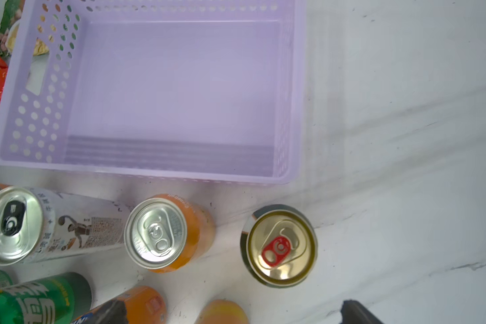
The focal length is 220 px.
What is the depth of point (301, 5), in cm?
24.2
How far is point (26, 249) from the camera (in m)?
0.16
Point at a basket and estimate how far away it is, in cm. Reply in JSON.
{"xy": [167, 92], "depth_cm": 32.6}
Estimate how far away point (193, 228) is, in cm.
19.5
